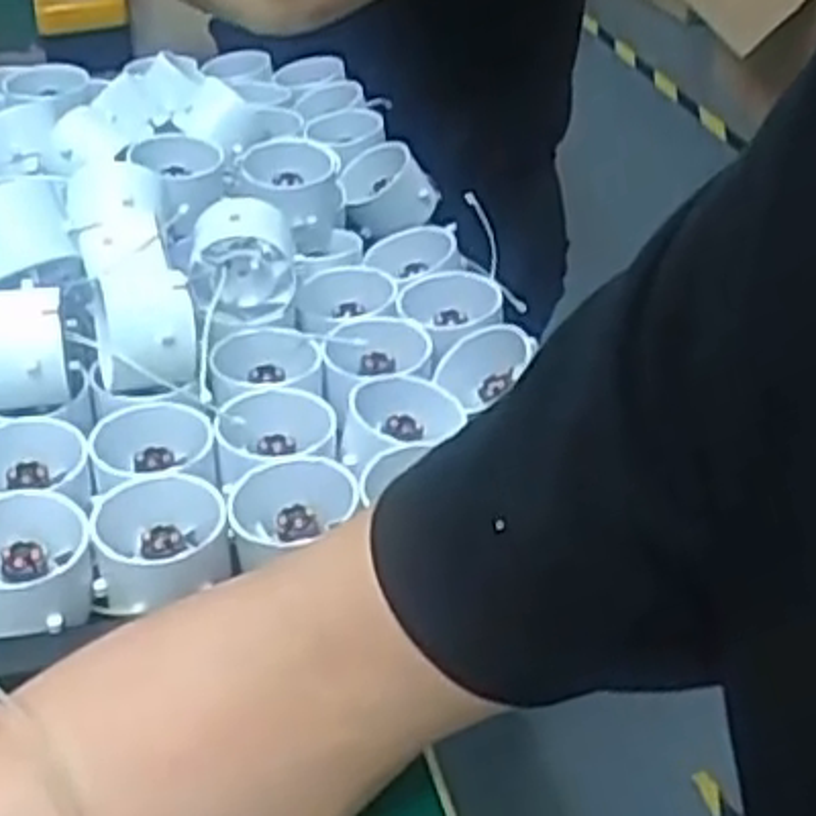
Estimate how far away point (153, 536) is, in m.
0.448
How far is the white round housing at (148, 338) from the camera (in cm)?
52.0
